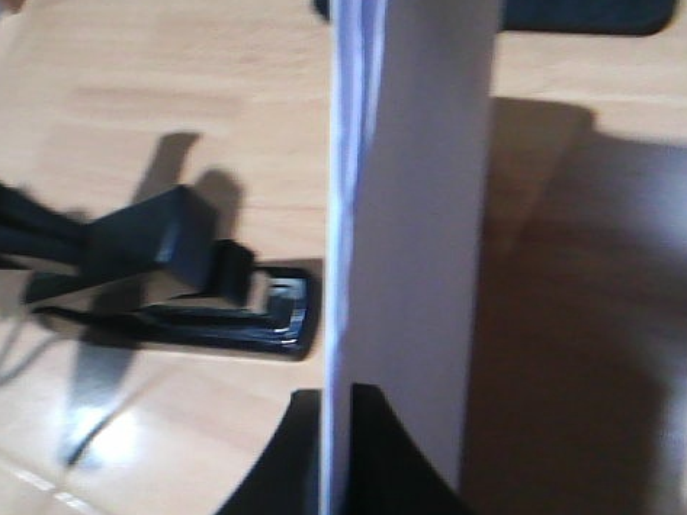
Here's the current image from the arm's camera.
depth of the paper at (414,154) Depth: 146 mm.
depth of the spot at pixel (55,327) Depth: 339 mm.
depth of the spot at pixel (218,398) Depth: 302 mm.
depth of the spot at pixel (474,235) Depth: 231 mm.
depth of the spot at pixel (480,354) Depth: 264 mm.
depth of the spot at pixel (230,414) Depth: 296 mm.
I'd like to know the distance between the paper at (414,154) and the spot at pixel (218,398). Around 188 mm.
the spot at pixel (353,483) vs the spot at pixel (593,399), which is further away That would be the spot at pixel (593,399).
